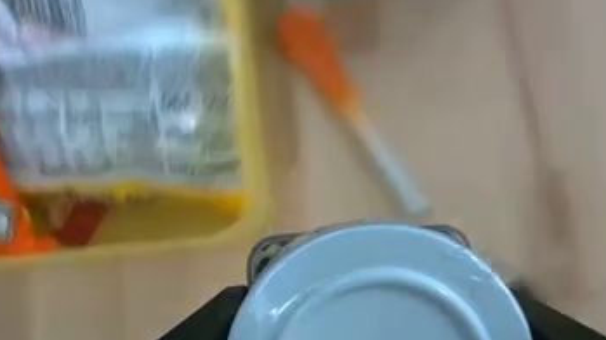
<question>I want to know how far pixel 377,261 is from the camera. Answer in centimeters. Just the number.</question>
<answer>7.8</answer>
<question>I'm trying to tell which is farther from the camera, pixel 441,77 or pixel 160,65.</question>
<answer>pixel 441,77</answer>
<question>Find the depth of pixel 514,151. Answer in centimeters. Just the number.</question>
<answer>24.4</answer>
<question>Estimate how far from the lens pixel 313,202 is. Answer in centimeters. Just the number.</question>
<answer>25.4</answer>
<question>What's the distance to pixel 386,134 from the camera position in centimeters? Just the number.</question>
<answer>25.5</answer>
